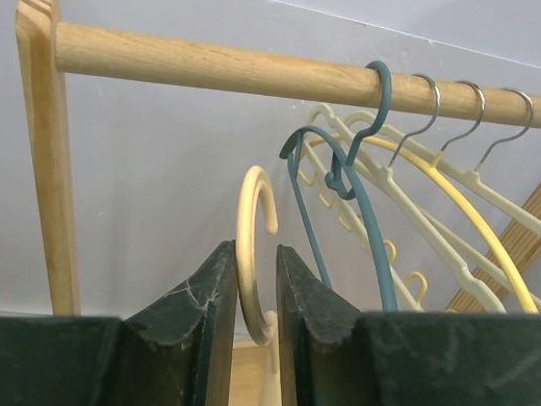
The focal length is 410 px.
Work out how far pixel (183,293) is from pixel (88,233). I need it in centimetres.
Close to 61.6 centimetres.

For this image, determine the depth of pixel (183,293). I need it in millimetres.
It's roughly 95 millimetres from the lens.

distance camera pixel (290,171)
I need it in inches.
22.7 inches or so.

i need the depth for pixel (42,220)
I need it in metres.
Close to 0.279 metres.

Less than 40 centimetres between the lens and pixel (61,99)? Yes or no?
yes

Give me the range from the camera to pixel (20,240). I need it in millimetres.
643 millimetres, roughly.

